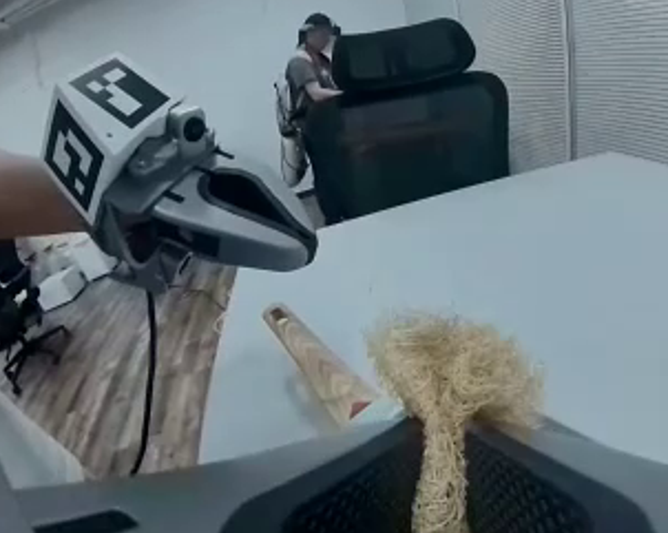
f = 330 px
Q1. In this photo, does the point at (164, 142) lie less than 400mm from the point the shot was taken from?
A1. yes

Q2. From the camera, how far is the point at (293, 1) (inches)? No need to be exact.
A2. Looks like 109in.

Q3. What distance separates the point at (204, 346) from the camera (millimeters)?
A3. Approximately 1800mm.

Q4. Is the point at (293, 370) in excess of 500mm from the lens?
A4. no

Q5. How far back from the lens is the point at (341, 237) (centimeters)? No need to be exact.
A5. It's roughly 63cm from the lens.

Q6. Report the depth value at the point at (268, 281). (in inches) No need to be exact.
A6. Estimated at 22in.

